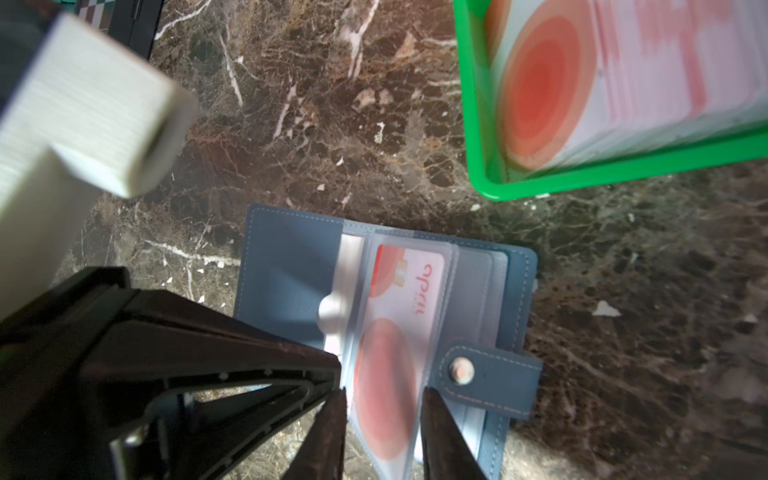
In the pointing direction, the distance still to close between the jaws and the green tray near column 593, row 174 is 2.2 cm.
The side offset from the fingertips to the green tray near column 593, row 174 works out to 6.5 cm to the right.
In the gripper frame, the vertical correction needed to align with the green tray near column 593, row 174 is 6.9 cm up.
